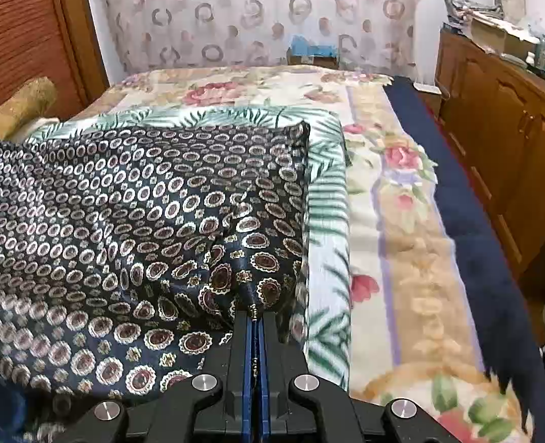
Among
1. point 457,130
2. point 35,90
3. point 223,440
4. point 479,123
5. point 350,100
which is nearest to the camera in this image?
point 223,440

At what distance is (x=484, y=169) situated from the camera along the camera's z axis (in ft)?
4.019

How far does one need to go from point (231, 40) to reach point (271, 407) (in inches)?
90.65

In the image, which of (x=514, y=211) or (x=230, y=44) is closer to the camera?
(x=514, y=211)

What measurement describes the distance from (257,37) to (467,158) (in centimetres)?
152.8

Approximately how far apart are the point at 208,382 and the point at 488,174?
1536 mm

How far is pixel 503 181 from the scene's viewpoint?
1.070 metres

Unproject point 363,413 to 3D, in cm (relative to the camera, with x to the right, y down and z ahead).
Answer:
(2.3, 4.6, 6.4)

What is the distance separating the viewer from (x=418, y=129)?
0.836m

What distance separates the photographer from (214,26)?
6.121ft

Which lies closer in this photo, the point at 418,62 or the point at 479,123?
the point at 479,123

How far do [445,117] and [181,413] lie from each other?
2.048m

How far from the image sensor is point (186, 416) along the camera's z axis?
5.8cm

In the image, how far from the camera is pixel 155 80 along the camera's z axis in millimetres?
1164

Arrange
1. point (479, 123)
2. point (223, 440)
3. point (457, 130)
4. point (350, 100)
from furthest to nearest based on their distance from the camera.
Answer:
point (457, 130) → point (479, 123) → point (350, 100) → point (223, 440)

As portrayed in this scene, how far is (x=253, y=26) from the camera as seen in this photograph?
185.0cm

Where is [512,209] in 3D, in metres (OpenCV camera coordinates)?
(0.980, -0.069, 1.007)

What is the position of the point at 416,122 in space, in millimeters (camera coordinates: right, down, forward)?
(445, -308, 868)

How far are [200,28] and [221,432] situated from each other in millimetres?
2360

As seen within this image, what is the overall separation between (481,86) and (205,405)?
168.6cm

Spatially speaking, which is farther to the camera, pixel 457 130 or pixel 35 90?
pixel 457 130

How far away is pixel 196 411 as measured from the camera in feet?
0.204

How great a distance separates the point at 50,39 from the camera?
96.3 centimetres
